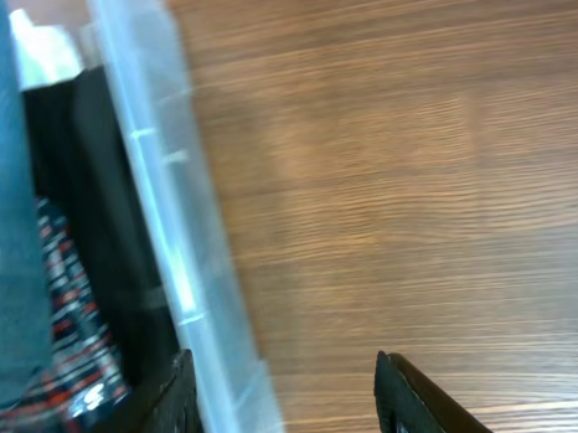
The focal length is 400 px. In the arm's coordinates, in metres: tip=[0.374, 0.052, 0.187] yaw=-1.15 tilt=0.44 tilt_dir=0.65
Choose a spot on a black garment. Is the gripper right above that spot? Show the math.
Black garment: at (88, 212)
Going straight down, the gripper lands at: (325, 268)
Error right in the picture ~ -0.143 m
Error up in the picture ~ 0.039 m
Picture right, in the arm's axes = (cos(yaw), sin(yaw)) = (cos(-1.15), sin(-1.15)) = (0.408, -0.913)
Picture up, in the arm's axes = (-sin(yaw), cos(yaw)) = (0.913, 0.408)
Move = error right * picture right + error up * picture up = -0.143 * (0.408, -0.913) + 0.039 * (0.913, 0.408) = (-0.023, 0.146) m
New position = tip + move = (0.374, 0.052) + (-0.023, 0.146) = (0.351, 0.198) m
Length of the move = sqrt((-0.023)**2 + 0.146**2) = 0.148 m
Lined up (within 0.02 m)? 0.148 >= 0.02, so no
